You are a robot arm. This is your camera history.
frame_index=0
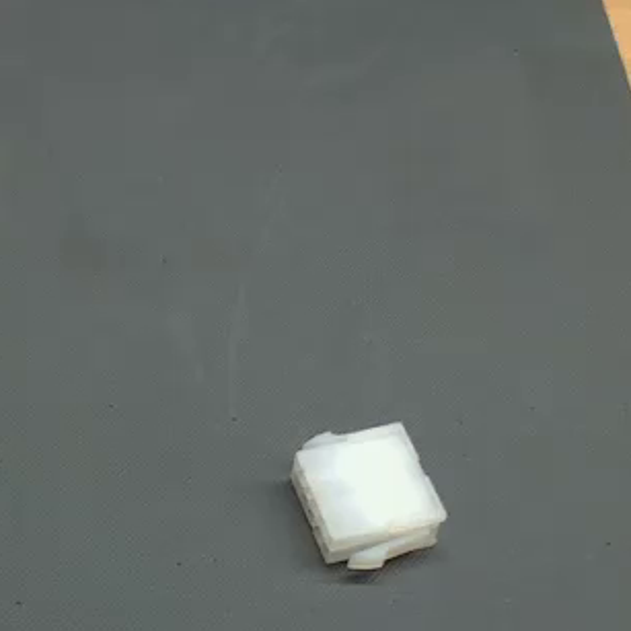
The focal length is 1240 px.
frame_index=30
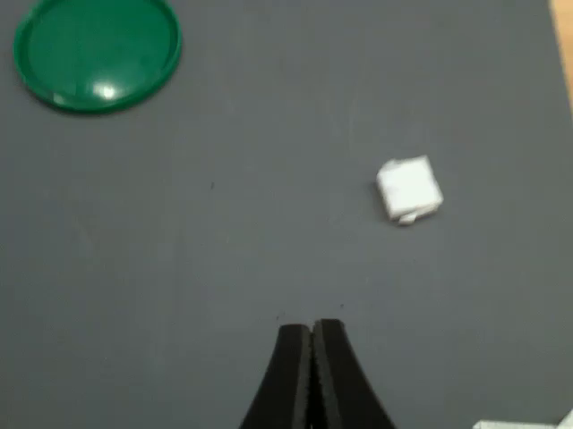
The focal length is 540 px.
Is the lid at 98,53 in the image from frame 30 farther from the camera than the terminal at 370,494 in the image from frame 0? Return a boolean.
True
